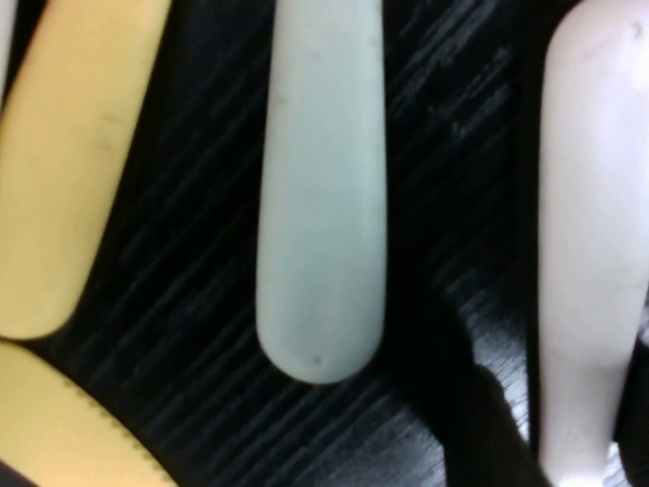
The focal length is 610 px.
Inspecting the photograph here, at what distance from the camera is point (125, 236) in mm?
109

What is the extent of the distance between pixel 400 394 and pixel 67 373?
63 millimetres

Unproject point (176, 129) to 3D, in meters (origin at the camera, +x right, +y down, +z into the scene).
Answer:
(-0.024, -0.021, 0.104)

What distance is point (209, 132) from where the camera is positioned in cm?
10.5

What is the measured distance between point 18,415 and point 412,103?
0.291 ft

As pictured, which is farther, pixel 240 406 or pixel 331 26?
pixel 240 406

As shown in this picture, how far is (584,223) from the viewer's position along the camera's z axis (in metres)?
0.102

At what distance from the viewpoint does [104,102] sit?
98 mm

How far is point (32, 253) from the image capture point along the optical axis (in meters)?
0.104

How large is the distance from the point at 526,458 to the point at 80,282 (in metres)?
0.077

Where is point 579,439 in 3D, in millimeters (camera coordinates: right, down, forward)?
(46, 33, 110)

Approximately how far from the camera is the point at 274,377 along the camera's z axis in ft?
0.387

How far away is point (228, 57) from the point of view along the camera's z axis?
0.102m

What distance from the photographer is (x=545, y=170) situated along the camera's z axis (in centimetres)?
10.3

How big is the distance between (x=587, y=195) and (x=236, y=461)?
82mm

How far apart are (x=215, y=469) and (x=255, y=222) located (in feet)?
0.168

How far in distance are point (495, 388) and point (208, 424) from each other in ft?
0.183

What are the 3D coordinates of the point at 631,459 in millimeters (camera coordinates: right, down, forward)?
(56, 37, 111)

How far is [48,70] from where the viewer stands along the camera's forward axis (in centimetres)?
9.6
